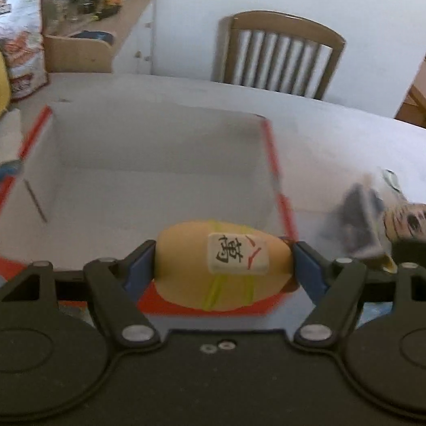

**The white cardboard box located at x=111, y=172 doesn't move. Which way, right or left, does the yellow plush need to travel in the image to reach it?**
Left.

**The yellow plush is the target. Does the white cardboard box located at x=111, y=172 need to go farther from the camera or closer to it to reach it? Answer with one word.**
Closer.

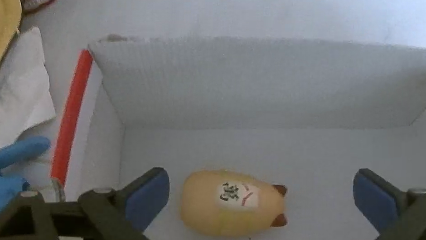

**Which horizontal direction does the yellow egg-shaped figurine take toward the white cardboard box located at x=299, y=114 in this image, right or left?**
Right.

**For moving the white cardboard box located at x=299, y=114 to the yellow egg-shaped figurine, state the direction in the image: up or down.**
Down.

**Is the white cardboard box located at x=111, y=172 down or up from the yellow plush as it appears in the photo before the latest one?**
Up.

